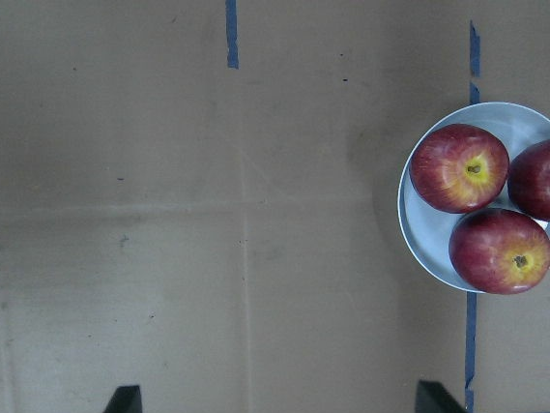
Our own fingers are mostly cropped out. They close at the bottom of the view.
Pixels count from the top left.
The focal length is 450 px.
What is the distance that the fingertips are from the dark red apple seen at column 529, row 169? Report lengths in centimeters. -> 35.5 centimeters
